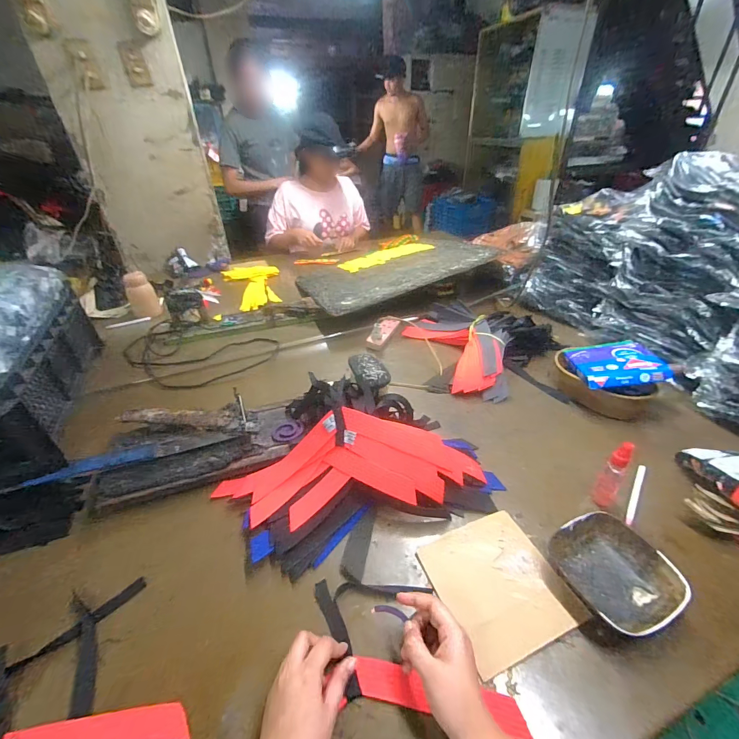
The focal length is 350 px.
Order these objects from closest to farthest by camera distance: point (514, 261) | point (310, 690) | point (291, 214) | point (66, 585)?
point (310, 690) → point (66, 585) → point (514, 261) → point (291, 214)

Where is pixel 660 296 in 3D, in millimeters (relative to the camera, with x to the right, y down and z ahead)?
(646, -163, 781)

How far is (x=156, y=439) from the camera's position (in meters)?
0.614

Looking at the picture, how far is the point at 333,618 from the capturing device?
436mm

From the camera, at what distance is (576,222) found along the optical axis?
0.921 metres

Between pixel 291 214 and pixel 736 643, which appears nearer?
pixel 736 643

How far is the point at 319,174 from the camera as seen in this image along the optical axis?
1.699 m

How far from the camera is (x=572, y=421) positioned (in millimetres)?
699

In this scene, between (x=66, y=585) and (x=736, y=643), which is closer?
(x=736, y=643)

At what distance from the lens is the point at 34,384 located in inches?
25.56

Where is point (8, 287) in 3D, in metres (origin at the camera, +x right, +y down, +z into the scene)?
(-0.809, -0.183, 0.789)

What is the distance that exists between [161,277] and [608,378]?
1583 millimetres

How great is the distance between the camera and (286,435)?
65.1 centimetres

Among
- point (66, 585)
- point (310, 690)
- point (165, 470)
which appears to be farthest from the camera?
point (165, 470)

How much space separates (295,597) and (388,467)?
0.209 metres

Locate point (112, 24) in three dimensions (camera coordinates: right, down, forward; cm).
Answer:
(-88.0, -117.9, 120.1)

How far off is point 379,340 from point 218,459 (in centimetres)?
50.7

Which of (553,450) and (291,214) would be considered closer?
(553,450)

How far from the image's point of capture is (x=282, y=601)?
0.458 meters

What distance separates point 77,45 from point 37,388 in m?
1.296

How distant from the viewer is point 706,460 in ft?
1.821

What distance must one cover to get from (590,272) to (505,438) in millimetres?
594

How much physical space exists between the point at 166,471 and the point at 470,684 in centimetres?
51.8
